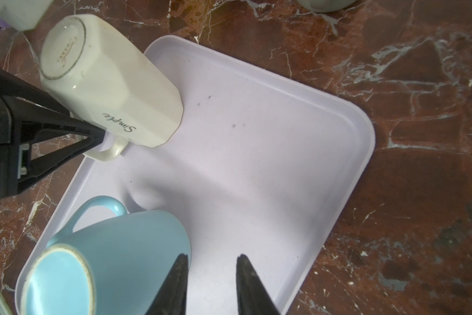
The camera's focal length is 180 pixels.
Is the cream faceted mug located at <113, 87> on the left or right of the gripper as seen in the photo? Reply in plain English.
The side of the gripper that the cream faceted mug located at <113, 87> is on is the left.
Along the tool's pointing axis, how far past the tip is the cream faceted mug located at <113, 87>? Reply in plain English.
Along the gripper's pointing direction, the cream faceted mug located at <113, 87> lies ahead of the fingertips by 0.089 m.
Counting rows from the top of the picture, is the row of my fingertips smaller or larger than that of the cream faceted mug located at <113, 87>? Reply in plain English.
The row number is larger for the fingertips.
